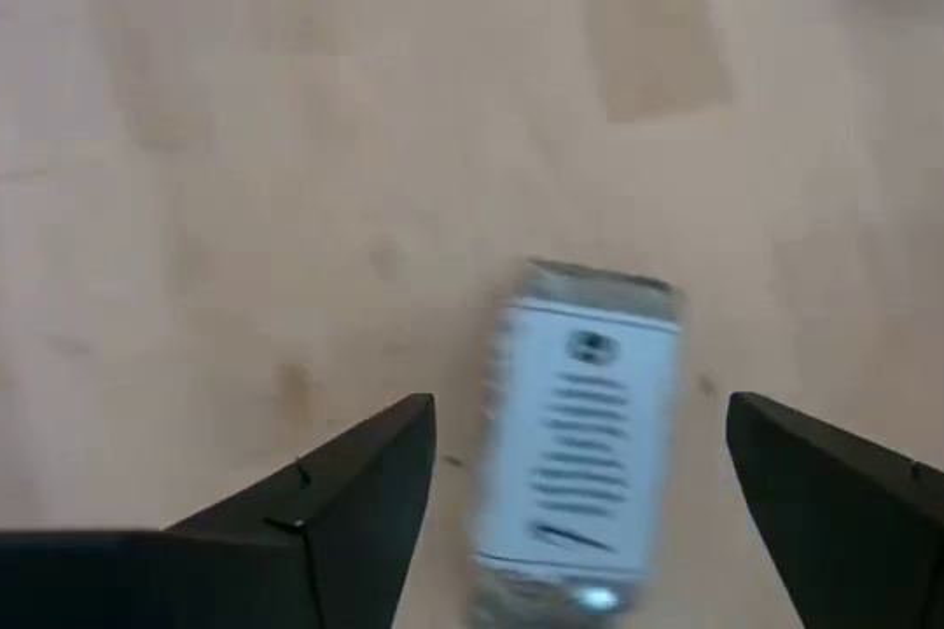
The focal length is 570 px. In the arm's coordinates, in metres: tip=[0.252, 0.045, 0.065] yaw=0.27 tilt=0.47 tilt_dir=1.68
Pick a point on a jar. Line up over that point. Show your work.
Jar: pixel (574, 435)
Spot straight below the gripper: (559, 406)
Offset right in the picture ≈ 0.004 m
Offset up in the picture ≈ -0.007 m
Picture right, in the arm's axes = (cos(yaw), sin(yaw)) = (cos(0.27), sin(0.27)) = (0.964, 0.267)
Picture up, in the arm's axes = (-sin(yaw), cos(yaw)) = (-0.267, 0.964)
Move = offset right * picture right + offset up * picture up = 0.004 * (0.964, 0.267) + (-0.007) * (-0.267, 0.964) = (0.006, -0.006) m
New position = tip + move = (0.252, 0.045) + (0.006, -0.006) = (0.258, 0.039) m
Length of the move = sqrt(0.006^2 + (-0.006)^2) = 0.008 m
Lined up before the move (within 0.02 m)? 0.008 < 0.02, so yes
